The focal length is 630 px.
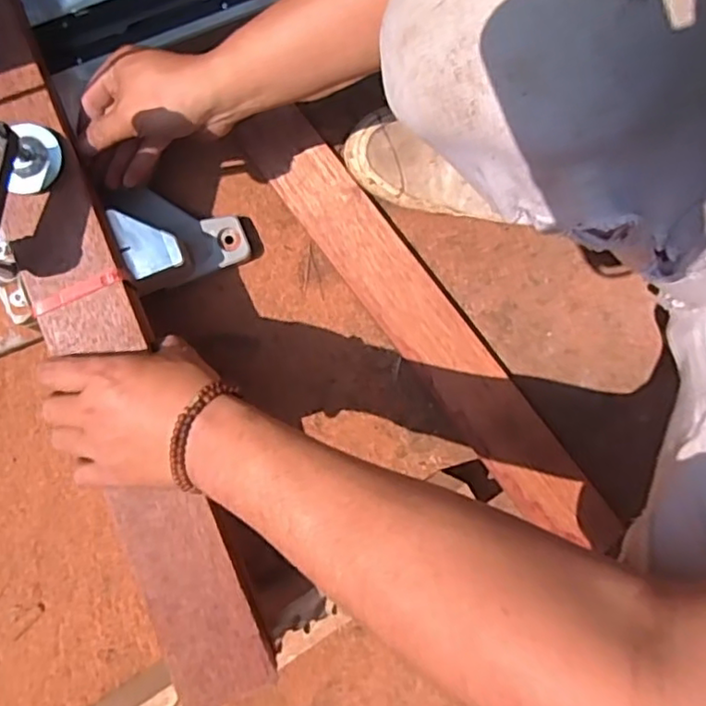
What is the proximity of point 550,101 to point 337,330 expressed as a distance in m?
0.406

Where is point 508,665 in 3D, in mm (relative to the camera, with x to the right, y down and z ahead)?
(54, 114, 273)

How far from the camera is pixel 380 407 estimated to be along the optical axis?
0.607 metres

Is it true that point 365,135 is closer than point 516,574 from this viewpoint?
No

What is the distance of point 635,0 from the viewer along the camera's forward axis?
0.192 metres

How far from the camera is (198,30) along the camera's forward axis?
0.483 metres

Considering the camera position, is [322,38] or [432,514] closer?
[432,514]

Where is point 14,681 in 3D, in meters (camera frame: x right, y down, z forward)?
(-0.285, 0.270, 0.536)

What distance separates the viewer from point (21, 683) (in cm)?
53.7

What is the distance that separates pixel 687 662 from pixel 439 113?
205mm

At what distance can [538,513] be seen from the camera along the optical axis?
0.617 meters

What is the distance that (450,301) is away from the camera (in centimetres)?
59.5

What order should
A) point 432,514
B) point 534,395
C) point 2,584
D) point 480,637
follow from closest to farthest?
point 480,637 → point 432,514 → point 2,584 → point 534,395

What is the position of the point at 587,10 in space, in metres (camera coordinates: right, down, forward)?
(0.070, -0.106, 0.194)

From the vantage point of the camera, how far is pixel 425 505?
0.317 metres

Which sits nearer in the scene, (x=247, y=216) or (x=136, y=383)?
(x=136, y=383)

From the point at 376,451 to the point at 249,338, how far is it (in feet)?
0.499

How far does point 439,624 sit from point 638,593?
0.255 ft

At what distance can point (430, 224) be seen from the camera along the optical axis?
2.013 ft

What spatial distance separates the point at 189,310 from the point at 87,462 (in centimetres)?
19.0

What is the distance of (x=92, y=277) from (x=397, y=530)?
262 mm

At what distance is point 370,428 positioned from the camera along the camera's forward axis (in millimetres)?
603

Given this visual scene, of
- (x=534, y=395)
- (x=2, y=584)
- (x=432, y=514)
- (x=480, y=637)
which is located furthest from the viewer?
(x=534, y=395)
